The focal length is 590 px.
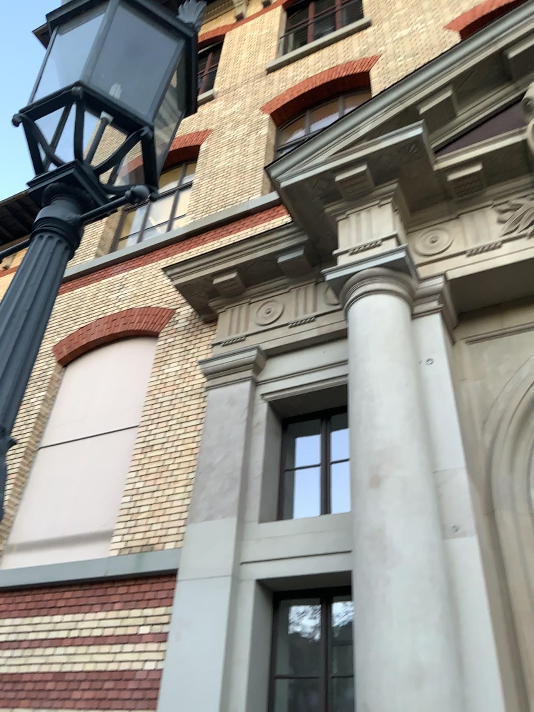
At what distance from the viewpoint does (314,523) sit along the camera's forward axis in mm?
4836

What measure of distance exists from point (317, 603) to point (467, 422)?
1892 mm

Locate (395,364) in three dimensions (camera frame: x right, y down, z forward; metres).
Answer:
(0.98, 0.12, 4.49)

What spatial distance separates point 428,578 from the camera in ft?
11.5

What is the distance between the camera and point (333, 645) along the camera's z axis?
4.59 metres

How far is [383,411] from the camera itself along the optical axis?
420 centimetres

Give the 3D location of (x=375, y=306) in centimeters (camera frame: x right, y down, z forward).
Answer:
(90, -35, 489)

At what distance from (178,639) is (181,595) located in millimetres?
330

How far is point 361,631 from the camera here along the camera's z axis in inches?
134

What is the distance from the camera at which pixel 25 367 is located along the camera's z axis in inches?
52.6

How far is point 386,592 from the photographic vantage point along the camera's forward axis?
3.43 m

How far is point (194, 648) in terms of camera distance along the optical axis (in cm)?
453

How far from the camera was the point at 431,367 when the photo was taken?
4.66 metres

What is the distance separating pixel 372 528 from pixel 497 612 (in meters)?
1.04

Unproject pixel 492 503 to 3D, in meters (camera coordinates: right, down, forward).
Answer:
(1.64, 1.12, 4.31)

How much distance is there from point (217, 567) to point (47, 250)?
13.0ft
